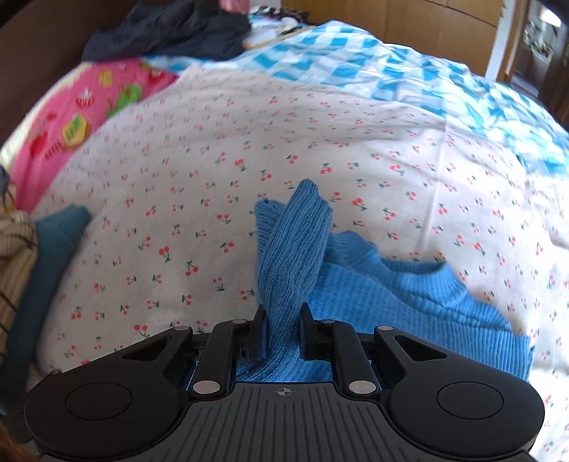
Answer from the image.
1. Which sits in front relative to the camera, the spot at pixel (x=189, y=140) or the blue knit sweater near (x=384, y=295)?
The blue knit sweater near (x=384, y=295)
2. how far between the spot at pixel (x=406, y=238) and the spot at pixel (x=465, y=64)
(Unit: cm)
201 cm
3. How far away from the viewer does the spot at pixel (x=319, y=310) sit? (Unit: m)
0.18 m
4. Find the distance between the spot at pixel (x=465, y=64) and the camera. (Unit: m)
1.24 m
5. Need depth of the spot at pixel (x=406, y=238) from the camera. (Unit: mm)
260 mm
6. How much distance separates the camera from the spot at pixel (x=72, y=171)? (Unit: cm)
34 cm
